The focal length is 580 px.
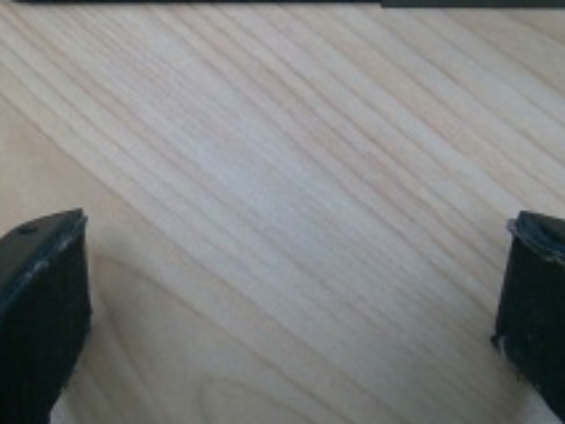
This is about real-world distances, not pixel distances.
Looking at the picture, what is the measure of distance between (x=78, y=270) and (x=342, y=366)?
47mm

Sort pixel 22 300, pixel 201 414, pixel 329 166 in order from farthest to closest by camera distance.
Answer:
pixel 329 166
pixel 201 414
pixel 22 300

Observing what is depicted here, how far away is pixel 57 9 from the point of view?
14.0 cm

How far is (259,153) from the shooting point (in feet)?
0.400

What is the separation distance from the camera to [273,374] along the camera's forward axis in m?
0.099

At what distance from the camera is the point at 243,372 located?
99mm

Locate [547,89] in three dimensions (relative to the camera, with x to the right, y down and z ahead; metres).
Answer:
(0.059, -0.027, 0.135)

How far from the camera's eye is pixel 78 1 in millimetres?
141

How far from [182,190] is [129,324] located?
29mm

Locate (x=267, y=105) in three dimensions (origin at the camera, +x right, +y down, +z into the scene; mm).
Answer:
(-4, -23, 129)

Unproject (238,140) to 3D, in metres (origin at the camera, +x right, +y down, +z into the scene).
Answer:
(-0.010, -0.015, 0.123)

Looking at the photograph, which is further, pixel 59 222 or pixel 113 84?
pixel 113 84

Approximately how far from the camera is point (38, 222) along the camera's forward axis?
8.4 cm

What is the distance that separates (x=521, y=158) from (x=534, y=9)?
0.047 m

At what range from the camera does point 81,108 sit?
12.5 centimetres

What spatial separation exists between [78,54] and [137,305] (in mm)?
65

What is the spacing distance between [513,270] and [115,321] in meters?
0.066

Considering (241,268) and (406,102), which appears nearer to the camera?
(241,268)

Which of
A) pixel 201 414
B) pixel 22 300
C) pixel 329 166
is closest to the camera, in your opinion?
pixel 22 300

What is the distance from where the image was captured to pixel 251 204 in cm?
11.6

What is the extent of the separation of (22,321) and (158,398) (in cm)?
3.6

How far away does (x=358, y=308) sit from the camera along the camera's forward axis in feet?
0.349

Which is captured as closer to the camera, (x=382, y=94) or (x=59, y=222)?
(x=59, y=222)
